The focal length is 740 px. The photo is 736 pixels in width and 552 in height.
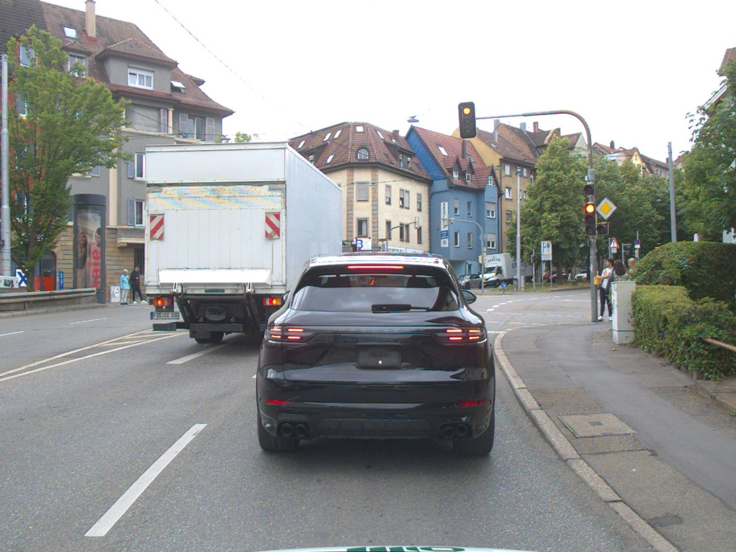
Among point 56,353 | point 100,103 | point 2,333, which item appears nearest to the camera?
point 56,353

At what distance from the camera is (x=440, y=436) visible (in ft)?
18.3

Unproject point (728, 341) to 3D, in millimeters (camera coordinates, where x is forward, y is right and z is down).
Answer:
(8651, 4194, 722)

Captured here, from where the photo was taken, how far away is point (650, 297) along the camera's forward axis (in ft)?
35.1

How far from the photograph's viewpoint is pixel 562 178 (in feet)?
209

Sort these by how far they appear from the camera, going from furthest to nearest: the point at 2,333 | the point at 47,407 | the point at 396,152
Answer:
the point at 396,152
the point at 2,333
the point at 47,407

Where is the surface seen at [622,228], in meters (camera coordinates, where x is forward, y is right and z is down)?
(70.00, 23.97, -4.29)

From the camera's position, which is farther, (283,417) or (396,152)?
(396,152)

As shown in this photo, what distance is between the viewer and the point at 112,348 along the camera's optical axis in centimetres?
1402

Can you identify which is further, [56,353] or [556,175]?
[556,175]

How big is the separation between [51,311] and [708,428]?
84.2ft

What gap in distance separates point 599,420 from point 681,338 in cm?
287

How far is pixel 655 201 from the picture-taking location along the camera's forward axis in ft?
262

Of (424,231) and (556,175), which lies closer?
(556,175)

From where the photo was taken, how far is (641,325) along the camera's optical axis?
1236cm

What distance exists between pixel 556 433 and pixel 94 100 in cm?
2573

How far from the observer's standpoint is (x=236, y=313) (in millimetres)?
12985

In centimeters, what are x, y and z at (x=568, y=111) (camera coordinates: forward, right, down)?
(2053, 555, -435)

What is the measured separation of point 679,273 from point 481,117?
356 inches

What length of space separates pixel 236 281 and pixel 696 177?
11241 millimetres

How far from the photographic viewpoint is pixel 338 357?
18.4 feet

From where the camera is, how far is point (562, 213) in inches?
2504

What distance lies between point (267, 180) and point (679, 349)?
22.9ft
